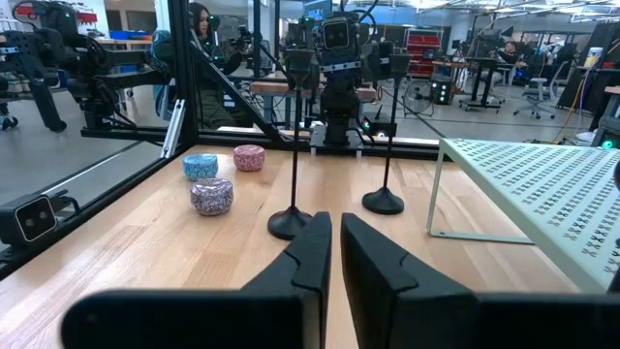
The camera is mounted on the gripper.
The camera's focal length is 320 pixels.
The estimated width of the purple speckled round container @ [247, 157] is 6.1 cm.
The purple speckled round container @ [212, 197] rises 4.1 cm from the table.
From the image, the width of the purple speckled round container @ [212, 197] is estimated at 5.8 cm.
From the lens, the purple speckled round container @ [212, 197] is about 44.7 cm away.
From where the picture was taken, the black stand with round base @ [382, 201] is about 50.7 cm away.
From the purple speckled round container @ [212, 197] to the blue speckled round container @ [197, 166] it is 13.6 cm.
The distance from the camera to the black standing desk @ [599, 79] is 334.6 cm.
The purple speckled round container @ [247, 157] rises 3.4 cm from the table.
